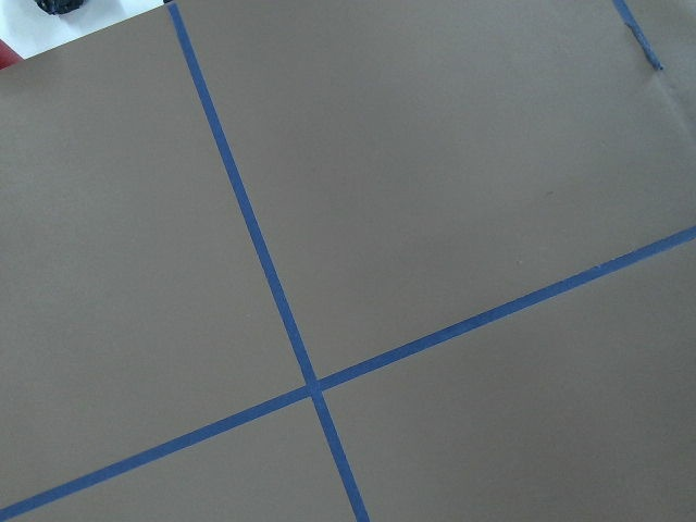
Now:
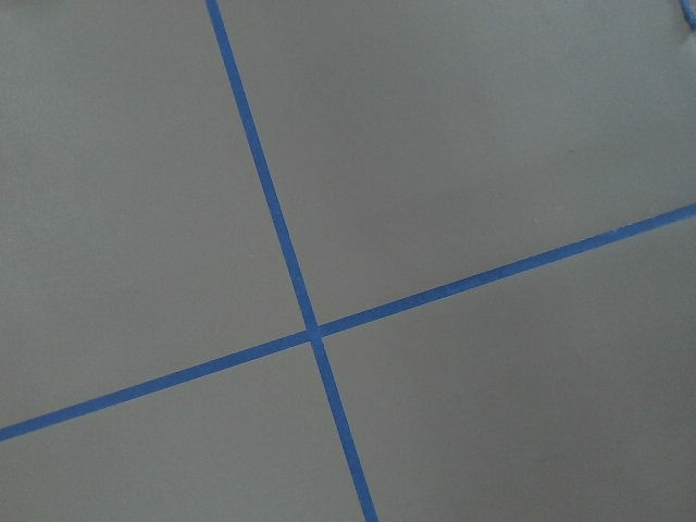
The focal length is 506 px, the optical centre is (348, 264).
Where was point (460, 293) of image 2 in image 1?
[453, 338]
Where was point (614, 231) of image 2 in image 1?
[599, 266]
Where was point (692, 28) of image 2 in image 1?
[654, 67]
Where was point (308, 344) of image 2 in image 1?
[308, 399]
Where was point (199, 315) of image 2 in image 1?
[201, 378]
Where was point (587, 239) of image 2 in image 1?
[573, 277]
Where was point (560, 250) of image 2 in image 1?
[547, 289]
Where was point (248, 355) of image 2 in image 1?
[251, 414]
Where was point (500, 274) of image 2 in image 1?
[491, 317]
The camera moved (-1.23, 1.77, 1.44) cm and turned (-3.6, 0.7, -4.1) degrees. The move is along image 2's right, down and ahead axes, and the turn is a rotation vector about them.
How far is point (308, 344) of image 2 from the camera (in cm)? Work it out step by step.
Match in image 1: (308, 399)
Lens distortion: small
With the camera's turn undone = (308, 399) rotated by (3.6, -0.7, 4.1) degrees = (294, 362)
Shift in y = 362 − 344 = 18 px
Pixels from centre = 362 − 264 = 98 px
Depth = (focal length × move down − pixels from centre × move ahead) ÷ shift = (506 × 1.77 − 98 × 1.44) ÷ 18 = (895.62 − 141.12) ÷ 18 = 754.5 ÷ 18 = 41.9 cm
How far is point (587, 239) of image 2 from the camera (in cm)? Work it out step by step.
Match in image 1: (573, 277)
Lens distortion: small
With the camera's turn undone = (573, 277) rotated by (3.6, -0.7, 4.1) degrees = (565, 261)
Shift in x = 565 − 587 = -22 px
Pixels from centre = 565 − 348 = 217 px
Depth = (focal length × move right − pixels from centre × move ahead) ÷ shift = (506 × (-1.23) − 217 × 1.44) ÷ (-22) = (-622.38 − 312.48) ÷ (-22) = -934.86 ÷ (-22) = 42.5 cm
